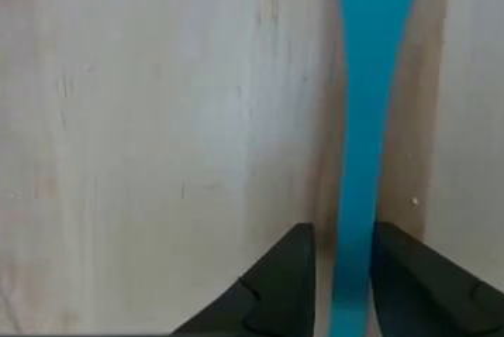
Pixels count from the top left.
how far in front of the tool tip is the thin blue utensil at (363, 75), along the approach 6 millimeters forward.
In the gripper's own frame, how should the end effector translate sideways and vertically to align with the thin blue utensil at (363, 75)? 3 millimeters right, then 39 millimeters up.
